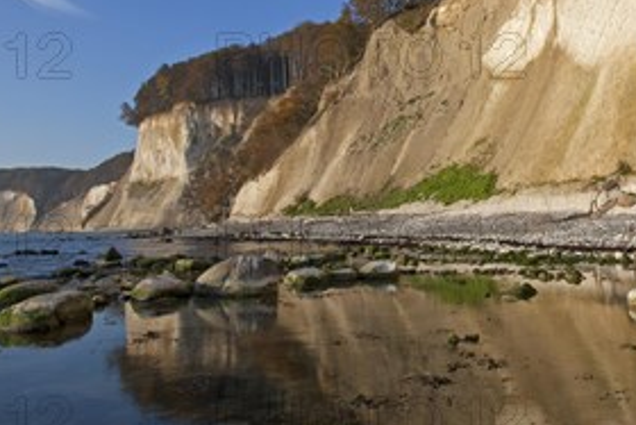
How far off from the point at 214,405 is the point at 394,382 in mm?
1716

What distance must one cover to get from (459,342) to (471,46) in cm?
3604

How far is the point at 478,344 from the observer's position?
8737mm

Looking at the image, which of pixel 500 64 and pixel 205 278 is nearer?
pixel 205 278

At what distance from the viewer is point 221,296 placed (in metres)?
15.5

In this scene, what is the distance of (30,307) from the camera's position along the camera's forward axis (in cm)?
1284

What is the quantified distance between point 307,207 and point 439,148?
16.2m

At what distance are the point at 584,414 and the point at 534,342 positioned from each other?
2.86m

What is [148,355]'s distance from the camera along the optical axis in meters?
9.80

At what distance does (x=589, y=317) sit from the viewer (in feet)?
31.6

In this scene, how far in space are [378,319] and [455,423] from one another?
5422mm

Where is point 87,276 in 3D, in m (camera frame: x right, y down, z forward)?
(-6.88, 1.81, 23.67)

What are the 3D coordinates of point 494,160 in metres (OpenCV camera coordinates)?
(8.68, -2.54, 33.86)

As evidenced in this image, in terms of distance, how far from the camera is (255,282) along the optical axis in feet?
50.7

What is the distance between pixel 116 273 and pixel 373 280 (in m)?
10.3

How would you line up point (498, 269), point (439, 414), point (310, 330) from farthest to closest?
point (498, 269), point (310, 330), point (439, 414)

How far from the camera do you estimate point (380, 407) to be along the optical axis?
6.55 m

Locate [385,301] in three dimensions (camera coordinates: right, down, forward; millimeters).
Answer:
(1283, 1600, 13284)

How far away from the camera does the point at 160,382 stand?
26.9 ft

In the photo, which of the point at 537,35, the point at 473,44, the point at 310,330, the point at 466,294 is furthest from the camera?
the point at 473,44

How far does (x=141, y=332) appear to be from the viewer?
11.7 meters

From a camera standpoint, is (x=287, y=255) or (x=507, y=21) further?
(x=507, y=21)

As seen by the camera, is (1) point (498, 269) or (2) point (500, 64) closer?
(1) point (498, 269)
